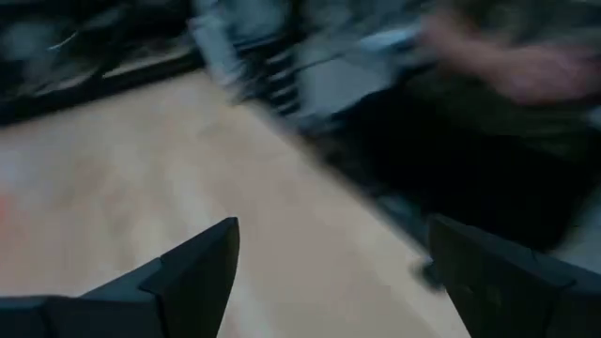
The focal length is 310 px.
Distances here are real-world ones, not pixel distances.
Question: dist pixel (203, 284) to pixel (138, 295)? Tell me briefly.
Answer: Straight-line distance, pixel (203, 284) to pixel (138, 295): 2.2 centimetres.

Question: dist pixel (160, 215) to pixel (374, 203)? Tell me briefly.
Answer: Straight-line distance, pixel (160, 215) to pixel (374, 203): 22.9 centimetres.

Question: dist pixel (395, 236) to pixel (144, 317)? Tell me briefly.
Answer: Straight-line distance, pixel (395, 236) to pixel (144, 317): 25.9 centimetres.

Question: Distance of pixel (395, 236) from the lens? Use a full sentence.
Answer: Looking through the camera, pixel (395, 236) is about 28.3 centimetres away.

Question: How far off is pixel (203, 284) from whoever took this picture? Use a full sentence.
Answer: The picture puts pixel (203, 284) at a depth of 7.7 centimetres.

Question: What distance is pixel (144, 317) from the camera at? Use a full sentence.
Answer: Looking through the camera, pixel (144, 317) is about 5.4 centimetres away.

Question: farther from camera: pixel (531, 319) than pixel (374, 203)? True or false?
Answer: false

Question: Is pixel (160, 215) nearer to the camera than pixel (138, 295), or the other way round? Use a full sentence.
Answer: The nearer to the camera, of pixel (138, 295) and pixel (160, 215), is pixel (138, 295).

